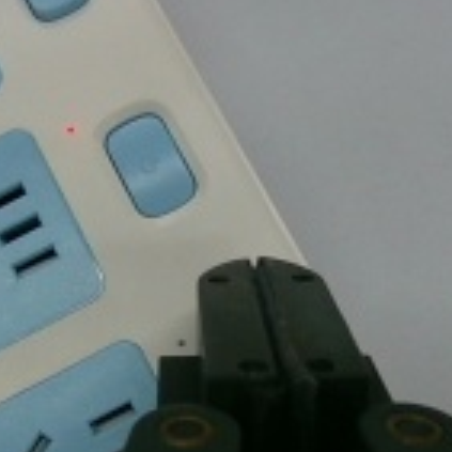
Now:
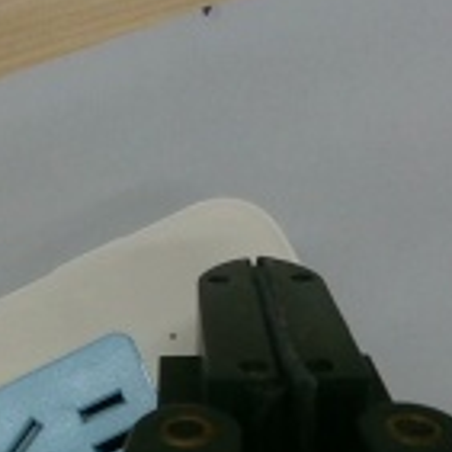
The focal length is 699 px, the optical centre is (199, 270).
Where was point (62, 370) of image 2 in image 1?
out of view
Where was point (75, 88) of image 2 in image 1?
out of view
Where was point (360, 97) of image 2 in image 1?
out of view
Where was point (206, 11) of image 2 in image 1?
out of view
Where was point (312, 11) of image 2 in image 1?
out of view
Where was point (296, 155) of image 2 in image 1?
out of view
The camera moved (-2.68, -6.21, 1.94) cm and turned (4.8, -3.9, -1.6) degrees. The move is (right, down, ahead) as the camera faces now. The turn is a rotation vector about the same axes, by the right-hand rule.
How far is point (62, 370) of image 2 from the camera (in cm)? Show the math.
In image 1: out of view, so can't triangulate
Depth ≈ 11.9 cm
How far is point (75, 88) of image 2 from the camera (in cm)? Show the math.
In image 1: out of view, so can't triangulate
Depth ≈ 16.7 cm
